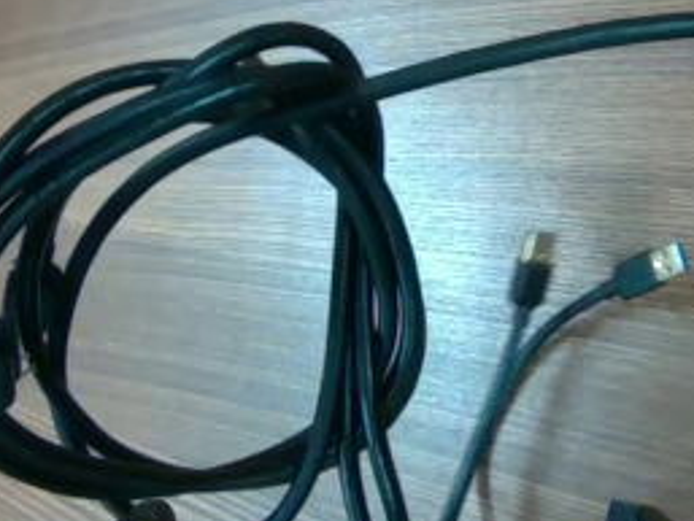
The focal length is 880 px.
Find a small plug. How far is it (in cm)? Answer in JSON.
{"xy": [660, 265], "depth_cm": 35.9}
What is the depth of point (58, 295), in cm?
20.0
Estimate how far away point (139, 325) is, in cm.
52.9
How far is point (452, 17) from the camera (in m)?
0.446
